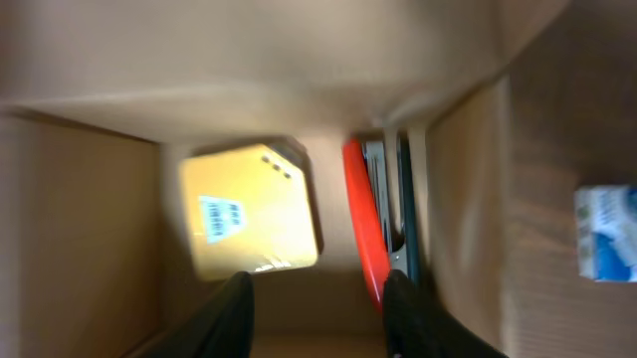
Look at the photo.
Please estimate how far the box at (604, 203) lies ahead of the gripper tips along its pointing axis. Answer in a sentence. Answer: Looking down the gripper's axis, the fingertips are behind the box at (604, 203) by 88 millimetres.
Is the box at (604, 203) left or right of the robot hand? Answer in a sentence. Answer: In this image, the box at (604, 203) sits on the gripper's right.
